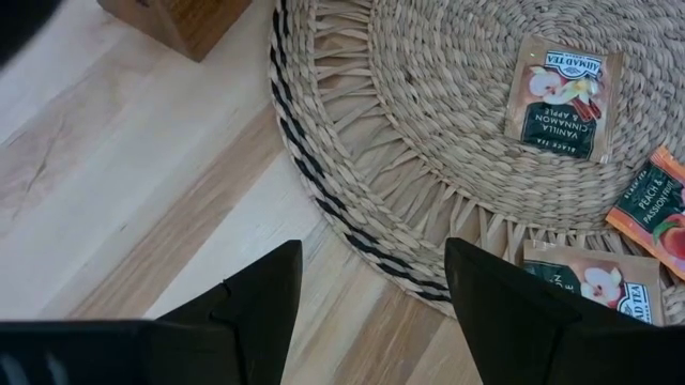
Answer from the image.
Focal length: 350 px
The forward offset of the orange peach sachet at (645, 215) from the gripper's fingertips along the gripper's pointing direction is 0.089 metres.
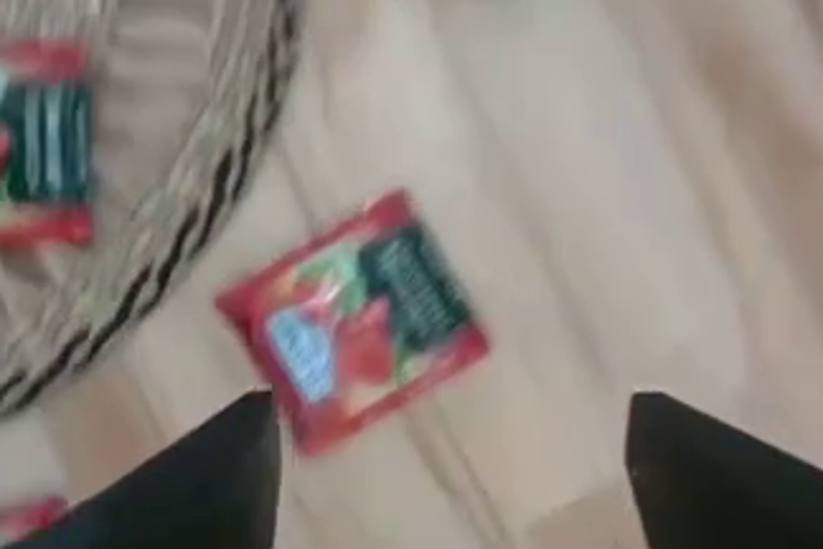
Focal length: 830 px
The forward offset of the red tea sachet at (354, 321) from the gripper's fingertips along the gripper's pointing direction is 0.164 metres.
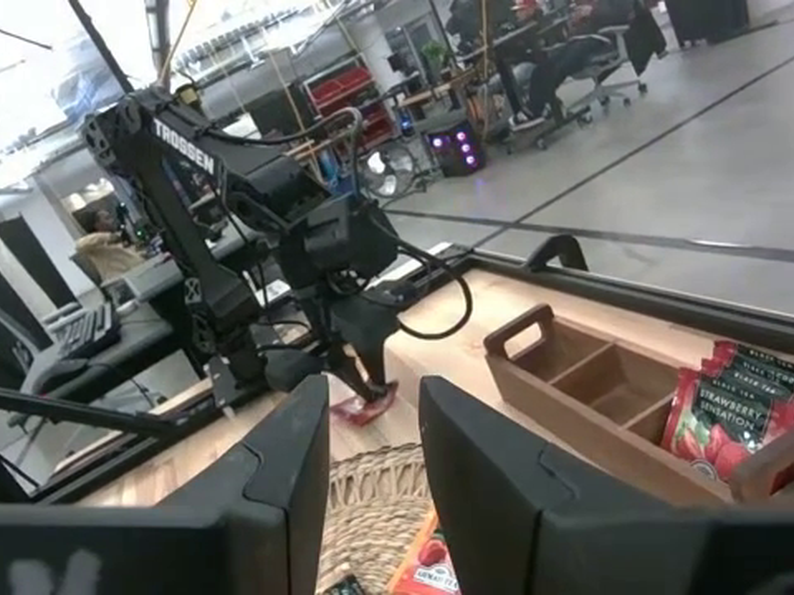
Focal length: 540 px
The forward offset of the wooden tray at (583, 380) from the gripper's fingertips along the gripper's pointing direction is 0.270 metres.
